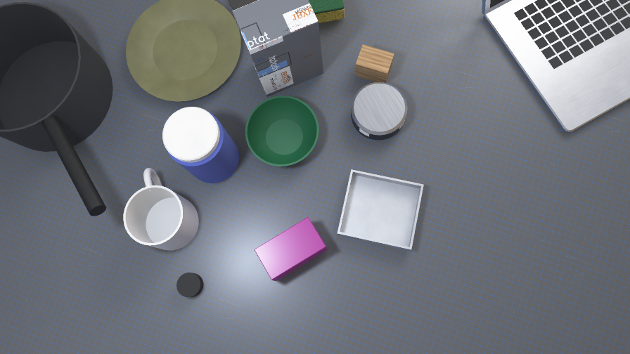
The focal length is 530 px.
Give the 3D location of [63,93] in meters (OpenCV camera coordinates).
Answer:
(-0.410, -0.136, 0.871)

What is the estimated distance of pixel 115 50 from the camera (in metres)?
0.89

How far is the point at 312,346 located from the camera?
767 millimetres

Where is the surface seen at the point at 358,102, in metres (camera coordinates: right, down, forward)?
(0.065, -0.113, 0.807)

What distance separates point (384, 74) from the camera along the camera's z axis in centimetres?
81.3

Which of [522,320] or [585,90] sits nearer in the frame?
[522,320]

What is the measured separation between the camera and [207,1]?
88.3cm

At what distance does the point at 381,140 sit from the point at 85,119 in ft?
1.50

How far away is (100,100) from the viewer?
2.735ft

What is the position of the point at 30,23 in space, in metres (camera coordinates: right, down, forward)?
(-0.445, -0.241, 0.836)

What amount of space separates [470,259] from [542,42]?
14.15 inches

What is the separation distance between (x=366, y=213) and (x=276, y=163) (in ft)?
0.51

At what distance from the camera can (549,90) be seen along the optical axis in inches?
32.22

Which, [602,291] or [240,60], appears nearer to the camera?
[602,291]

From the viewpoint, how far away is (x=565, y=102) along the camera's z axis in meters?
0.81

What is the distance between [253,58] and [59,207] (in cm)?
39.6

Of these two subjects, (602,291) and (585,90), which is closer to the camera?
(602,291)

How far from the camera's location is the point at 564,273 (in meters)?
0.77

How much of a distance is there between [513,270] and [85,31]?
784mm

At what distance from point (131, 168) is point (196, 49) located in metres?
0.22

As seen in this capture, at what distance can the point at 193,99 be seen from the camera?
33.28 inches
